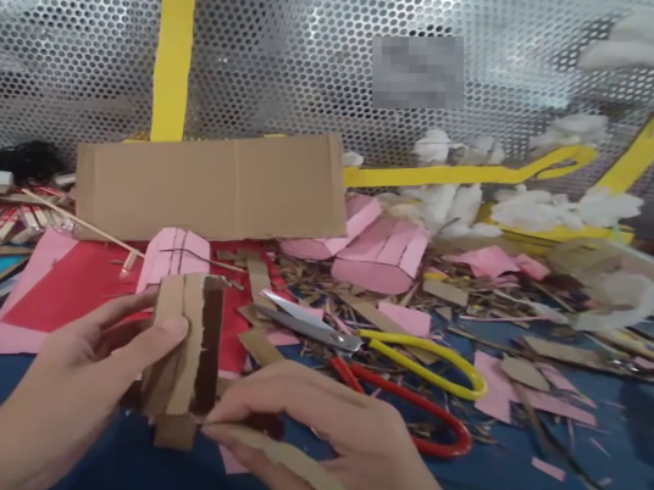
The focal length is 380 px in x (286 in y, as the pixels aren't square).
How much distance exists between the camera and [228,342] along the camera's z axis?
33.7 centimetres

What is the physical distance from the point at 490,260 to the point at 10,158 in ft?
2.158

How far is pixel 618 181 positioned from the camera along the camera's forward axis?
25.86 inches

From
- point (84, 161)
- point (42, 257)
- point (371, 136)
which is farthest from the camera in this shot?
point (371, 136)

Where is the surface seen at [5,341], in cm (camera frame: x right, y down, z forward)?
(-25.0, 10.6, 24.8)

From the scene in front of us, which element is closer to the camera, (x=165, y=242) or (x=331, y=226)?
(x=165, y=242)

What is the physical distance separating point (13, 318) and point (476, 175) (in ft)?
2.014

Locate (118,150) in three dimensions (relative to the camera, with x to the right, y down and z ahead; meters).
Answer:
(-0.241, -0.151, 0.402)

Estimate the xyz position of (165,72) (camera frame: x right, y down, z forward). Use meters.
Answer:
(-0.173, -0.255, 0.385)

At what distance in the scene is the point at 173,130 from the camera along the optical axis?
1.404ft

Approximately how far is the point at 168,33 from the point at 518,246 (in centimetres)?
57.5

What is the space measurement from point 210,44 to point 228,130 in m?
0.136

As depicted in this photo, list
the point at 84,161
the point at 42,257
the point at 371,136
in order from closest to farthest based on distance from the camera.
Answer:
the point at 42,257 → the point at 84,161 → the point at 371,136

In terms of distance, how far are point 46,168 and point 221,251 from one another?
314mm

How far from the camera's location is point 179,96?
1.320 ft

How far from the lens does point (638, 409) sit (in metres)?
0.457

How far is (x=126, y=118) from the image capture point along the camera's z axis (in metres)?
0.460

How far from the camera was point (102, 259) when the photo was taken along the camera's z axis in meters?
0.373

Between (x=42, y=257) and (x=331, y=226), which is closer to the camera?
(x=42, y=257)

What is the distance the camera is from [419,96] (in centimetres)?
54.8

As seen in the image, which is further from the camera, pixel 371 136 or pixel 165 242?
pixel 371 136

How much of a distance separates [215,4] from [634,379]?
670mm

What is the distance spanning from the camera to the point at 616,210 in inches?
25.92
